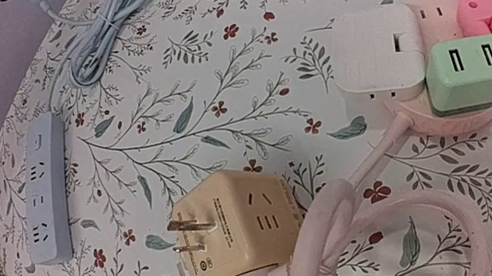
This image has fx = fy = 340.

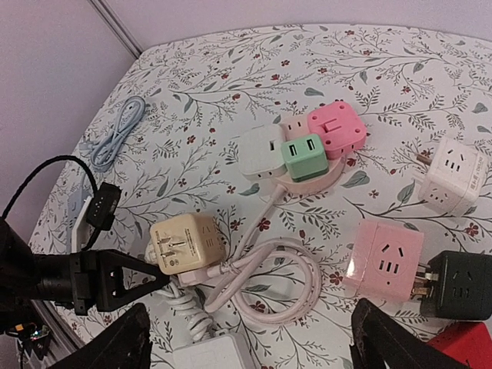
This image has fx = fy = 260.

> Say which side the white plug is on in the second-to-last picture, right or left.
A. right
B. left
A
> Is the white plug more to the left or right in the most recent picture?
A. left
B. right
B
